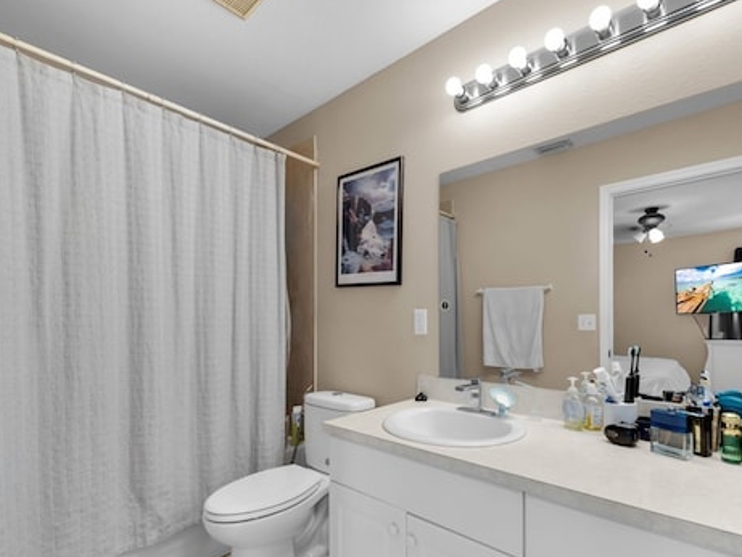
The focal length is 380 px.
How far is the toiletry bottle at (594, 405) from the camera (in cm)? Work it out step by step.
Opposite edges: (593, 381), (593, 430)
Actual size ≈ 15.3 cm
Size in pixels = 430 - 381 = 49 px
Distance = focal length × actual size / size in pixels = 380 × 15.3 / 49 = 118.7 cm
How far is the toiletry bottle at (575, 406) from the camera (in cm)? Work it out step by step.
Opposite edges: (571, 376), (575, 429)
Actual size ≈ 17.0 cm
Size in pixels = √((575 - 571)² + (429 - 376)²) = 53 px
Distance = focal length × actual size / size in pixels = 380 × 17.0 / 53 = 121.9 cm
